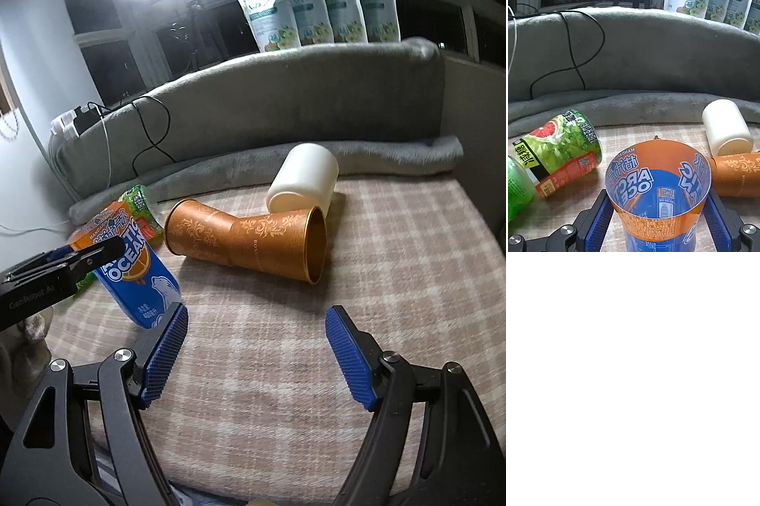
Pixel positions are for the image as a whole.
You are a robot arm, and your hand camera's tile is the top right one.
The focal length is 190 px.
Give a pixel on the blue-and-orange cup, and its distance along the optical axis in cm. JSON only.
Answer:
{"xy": [659, 210], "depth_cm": 14.3}

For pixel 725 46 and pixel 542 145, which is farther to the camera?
pixel 725 46

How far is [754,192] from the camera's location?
0.193 metres

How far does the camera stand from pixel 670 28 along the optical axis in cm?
29.2

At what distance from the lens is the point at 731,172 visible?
199mm

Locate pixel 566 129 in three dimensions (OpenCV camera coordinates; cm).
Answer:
(-7.8, 0.3, 20.6)

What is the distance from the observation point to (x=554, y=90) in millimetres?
328

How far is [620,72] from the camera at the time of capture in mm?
330

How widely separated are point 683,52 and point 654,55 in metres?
0.056

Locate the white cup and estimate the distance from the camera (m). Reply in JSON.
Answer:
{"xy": [728, 128], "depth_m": 0.253}

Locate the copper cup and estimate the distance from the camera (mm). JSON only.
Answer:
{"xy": [743, 175], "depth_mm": 194}

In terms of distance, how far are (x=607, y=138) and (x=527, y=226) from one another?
0.623ft

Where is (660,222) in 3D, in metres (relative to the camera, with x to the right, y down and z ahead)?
(0.013, 0.050, 0.088)

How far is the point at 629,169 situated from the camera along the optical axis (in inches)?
5.41

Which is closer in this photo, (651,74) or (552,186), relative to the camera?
(552,186)

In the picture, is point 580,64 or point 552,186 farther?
point 580,64

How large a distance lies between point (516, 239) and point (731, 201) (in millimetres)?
256

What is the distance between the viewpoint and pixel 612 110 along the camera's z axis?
1.060ft

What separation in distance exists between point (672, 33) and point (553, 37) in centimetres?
20.1

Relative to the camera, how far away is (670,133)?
0.335m
